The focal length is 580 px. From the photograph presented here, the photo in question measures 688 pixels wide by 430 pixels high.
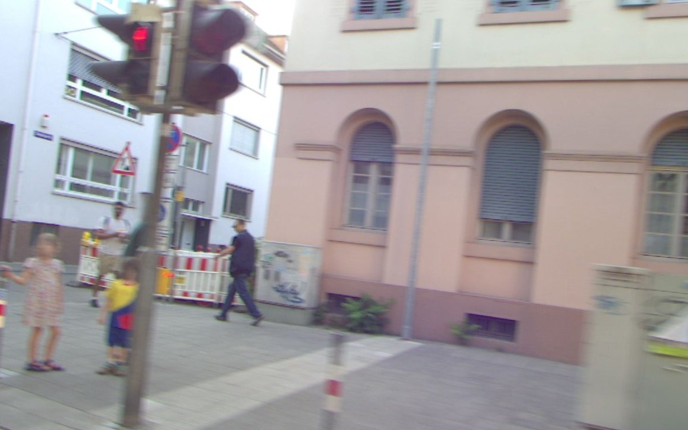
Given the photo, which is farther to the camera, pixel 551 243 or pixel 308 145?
pixel 308 145

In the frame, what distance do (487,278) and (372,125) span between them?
356 cm

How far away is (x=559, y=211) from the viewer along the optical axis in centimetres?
916

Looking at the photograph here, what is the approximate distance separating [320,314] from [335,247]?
128cm

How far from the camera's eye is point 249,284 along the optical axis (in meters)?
10.0

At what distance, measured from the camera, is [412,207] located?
10292 mm

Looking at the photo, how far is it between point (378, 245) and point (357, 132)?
2.16 metres

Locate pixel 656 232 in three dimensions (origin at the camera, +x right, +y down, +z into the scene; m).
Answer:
(5.14, 0.26, 9.23)

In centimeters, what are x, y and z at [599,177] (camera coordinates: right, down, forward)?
(404, -58, 899)

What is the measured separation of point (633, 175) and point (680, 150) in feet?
3.11

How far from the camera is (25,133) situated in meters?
19.0

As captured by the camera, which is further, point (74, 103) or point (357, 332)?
point (74, 103)

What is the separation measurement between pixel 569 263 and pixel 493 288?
1351 mm

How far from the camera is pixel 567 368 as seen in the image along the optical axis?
8.70 m

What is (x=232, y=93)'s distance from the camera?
185 inches

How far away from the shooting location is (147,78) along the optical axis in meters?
4.37

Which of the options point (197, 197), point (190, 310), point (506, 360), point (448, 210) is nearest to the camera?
point (506, 360)

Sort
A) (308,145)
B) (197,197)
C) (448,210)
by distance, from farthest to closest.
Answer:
(197,197) → (308,145) → (448,210)

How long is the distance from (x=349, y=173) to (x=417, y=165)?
64.0 inches

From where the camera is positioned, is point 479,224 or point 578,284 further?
point 479,224

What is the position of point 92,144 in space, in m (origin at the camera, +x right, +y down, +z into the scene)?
(-8.67, -2.32, 21.21)

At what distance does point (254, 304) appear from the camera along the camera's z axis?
9899mm

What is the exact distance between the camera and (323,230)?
36.3 feet
